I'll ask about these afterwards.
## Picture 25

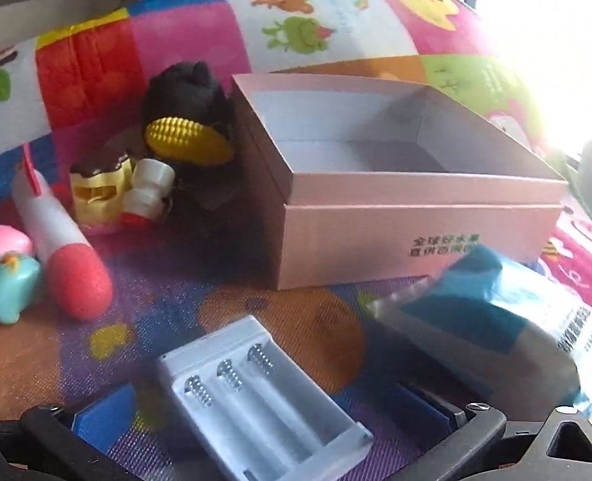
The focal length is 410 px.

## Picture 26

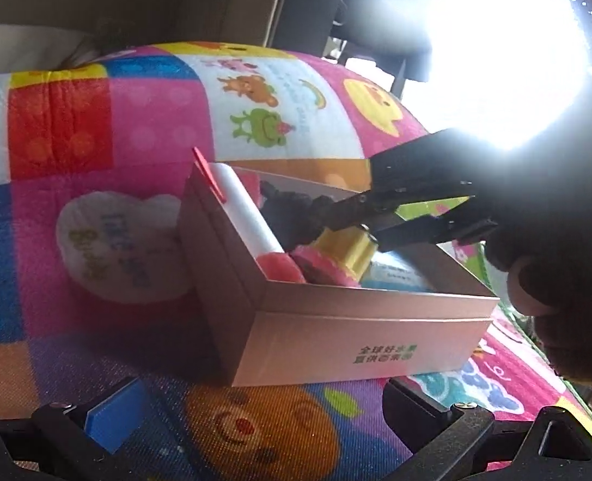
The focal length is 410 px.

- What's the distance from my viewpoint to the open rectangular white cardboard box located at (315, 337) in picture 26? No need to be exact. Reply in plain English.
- In camera coordinates, the open rectangular white cardboard box located at (315, 337) in picture 26 has a depth of 21 centimeters.
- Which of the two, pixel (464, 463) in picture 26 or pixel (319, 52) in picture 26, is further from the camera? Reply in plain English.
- Of pixel (464, 463) in picture 26 and pixel (319, 52) in picture 26, the one sitting further away is pixel (319, 52) in picture 26.
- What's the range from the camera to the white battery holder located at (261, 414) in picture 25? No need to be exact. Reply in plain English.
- In camera coordinates, the white battery holder located at (261, 414) in picture 25 has a depth of 13 centimeters.
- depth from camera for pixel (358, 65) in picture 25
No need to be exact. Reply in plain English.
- The camera sees pixel (358, 65) in picture 25 at a depth of 41 centimeters.
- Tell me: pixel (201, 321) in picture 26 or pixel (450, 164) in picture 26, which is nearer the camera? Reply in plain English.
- When pixel (201, 321) in picture 26 and pixel (450, 164) in picture 26 are compared by distance to the camera, the closer is pixel (450, 164) in picture 26.
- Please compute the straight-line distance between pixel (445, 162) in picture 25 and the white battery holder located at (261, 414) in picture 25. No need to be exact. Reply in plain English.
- The estimated distance from the white battery holder located at (261, 414) in picture 25 to pixel (445, 162) in picture 25 is 32 centimeters.
